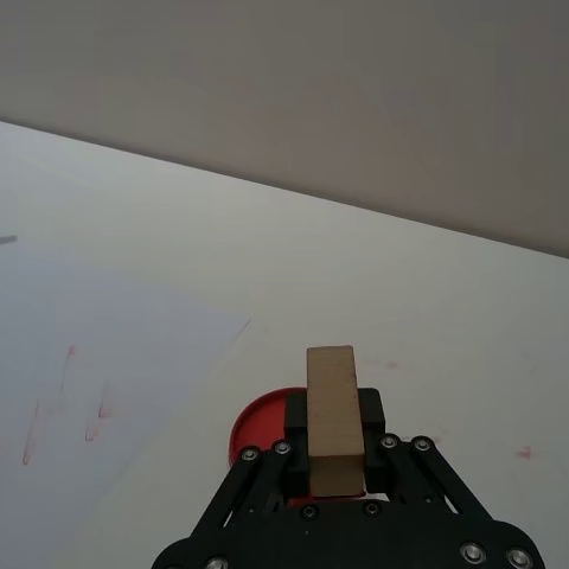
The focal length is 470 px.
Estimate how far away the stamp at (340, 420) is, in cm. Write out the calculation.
Physical span ≈ 1.7 cm
Opposite edges: (307, 422), (360, 420)
Span in pixels = √((360 − 307)² + (422 − 420)²) = 53 px
Distance from the camera = focal length × physical span ÷ span in pixels = 470 × 1.7 ÷ 53 = 15.1 cm
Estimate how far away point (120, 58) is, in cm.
45.6
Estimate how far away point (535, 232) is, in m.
0.414
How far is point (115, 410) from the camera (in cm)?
24.3
